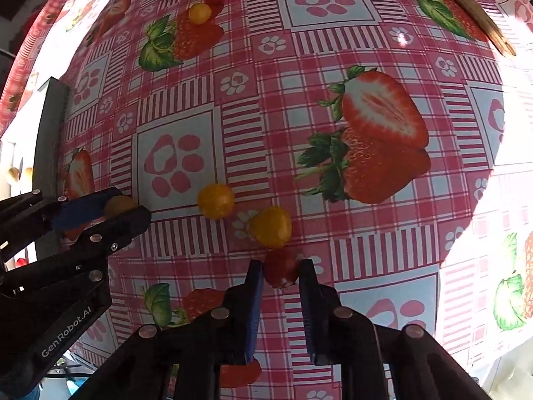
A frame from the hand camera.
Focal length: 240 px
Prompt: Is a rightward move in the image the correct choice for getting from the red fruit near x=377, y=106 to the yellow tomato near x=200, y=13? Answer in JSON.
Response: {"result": "no"}

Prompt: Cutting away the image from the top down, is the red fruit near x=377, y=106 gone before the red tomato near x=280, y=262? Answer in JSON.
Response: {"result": "yes"}

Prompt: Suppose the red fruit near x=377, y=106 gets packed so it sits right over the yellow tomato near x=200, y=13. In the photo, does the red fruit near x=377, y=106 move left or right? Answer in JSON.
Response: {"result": "left"}

